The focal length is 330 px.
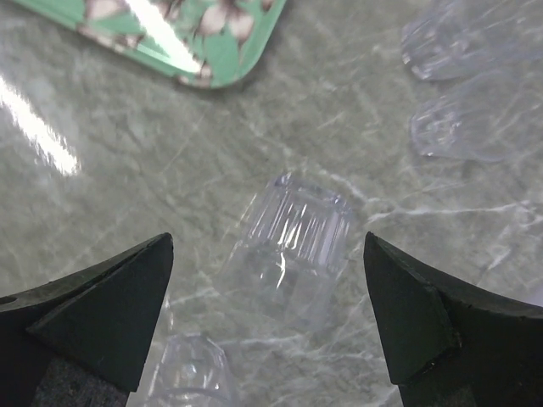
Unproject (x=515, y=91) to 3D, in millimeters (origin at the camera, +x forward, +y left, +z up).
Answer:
(321, -231, 108)

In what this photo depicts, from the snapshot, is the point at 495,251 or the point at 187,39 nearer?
the point at 187,39

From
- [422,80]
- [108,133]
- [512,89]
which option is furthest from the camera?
[512,89]

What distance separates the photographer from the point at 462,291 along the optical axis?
0.083 meters

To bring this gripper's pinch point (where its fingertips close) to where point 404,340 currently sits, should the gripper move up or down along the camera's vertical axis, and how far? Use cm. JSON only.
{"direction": "down", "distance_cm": 2.3}

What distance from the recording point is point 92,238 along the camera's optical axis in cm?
25.2

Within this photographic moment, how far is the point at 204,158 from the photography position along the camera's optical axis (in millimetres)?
265

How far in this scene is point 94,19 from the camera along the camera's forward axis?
9.33 inches

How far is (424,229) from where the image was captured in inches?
12.30

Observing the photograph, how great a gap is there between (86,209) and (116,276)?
0.180 m

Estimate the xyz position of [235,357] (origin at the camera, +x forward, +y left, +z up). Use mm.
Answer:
(284, 36, -133)

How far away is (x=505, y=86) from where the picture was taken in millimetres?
319

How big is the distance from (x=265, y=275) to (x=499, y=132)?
0.865 ft

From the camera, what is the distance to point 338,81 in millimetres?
283

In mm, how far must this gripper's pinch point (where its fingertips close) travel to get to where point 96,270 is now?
70

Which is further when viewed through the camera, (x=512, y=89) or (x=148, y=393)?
(x=512, y=89)

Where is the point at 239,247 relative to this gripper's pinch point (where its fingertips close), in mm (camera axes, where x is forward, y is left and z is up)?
(128, 26, -19)

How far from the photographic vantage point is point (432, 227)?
1.030ft

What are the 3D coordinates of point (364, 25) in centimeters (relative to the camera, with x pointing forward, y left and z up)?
(28.4, -7.4, 15.1)

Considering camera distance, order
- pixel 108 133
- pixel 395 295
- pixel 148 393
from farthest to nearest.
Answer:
pixel 148 393 → pixel 108 133 → pixel 395 295

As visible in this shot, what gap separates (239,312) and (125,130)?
0.172m

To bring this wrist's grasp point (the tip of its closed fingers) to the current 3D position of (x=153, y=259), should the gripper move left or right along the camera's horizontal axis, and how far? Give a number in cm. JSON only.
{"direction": "left", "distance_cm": 4.2}

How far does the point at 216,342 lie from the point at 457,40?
34.5 centimetres

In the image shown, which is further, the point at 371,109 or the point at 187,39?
the point at 371,109

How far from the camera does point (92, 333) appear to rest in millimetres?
86

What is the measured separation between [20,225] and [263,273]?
185mm

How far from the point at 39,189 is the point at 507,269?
0.427 m
